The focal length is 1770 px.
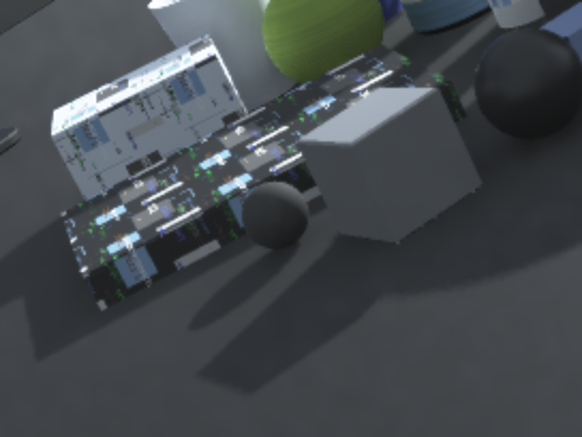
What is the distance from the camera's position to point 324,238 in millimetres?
934

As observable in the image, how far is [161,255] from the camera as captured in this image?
997 millimetres

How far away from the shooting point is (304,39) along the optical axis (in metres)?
1.176

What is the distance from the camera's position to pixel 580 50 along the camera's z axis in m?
0.922

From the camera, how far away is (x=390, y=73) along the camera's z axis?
108.2 centimetres

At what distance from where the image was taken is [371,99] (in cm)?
91.3
